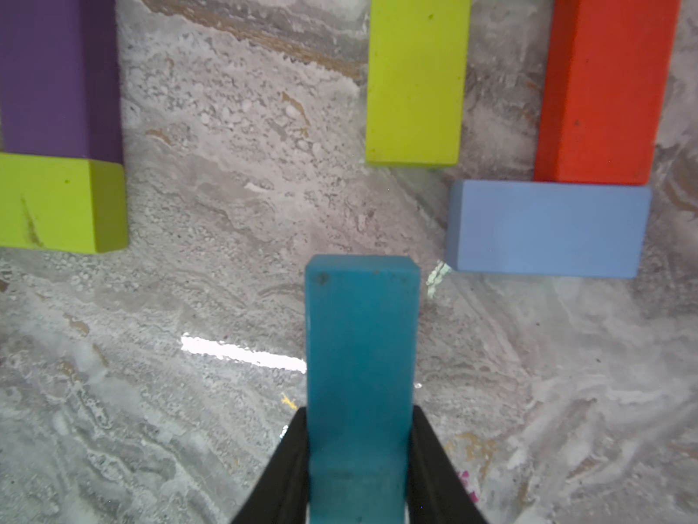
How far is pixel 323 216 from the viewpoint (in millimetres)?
112

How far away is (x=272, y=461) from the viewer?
72 millimetres

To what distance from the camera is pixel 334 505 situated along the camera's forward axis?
0.084 m

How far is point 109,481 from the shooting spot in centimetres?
13.8

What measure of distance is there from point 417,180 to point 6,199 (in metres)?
0.141

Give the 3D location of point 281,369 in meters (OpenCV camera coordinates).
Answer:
(-0.028, 0.042, 0.124)

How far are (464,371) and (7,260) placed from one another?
0.621ft

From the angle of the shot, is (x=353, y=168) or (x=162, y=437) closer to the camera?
(x=353, y=168)

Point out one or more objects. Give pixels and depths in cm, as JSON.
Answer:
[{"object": "light blue block", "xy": [548, 229], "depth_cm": 9.5}, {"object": "teal block", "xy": [360, 325], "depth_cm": 7.5}]

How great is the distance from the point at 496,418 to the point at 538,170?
94 millimetres

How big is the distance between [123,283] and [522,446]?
17.8 cm

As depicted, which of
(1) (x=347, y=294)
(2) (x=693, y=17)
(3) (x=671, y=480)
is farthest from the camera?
(3) (x=671, y=480)

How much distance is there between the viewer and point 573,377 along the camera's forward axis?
0.119 m

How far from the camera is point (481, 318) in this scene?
0.382ft

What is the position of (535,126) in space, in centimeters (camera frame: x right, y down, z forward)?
(6.7, -4.5, 10.3)

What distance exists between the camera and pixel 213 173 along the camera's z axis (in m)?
0.111

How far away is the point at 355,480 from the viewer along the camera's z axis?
83mm

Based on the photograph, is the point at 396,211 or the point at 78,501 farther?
the point at 78,501
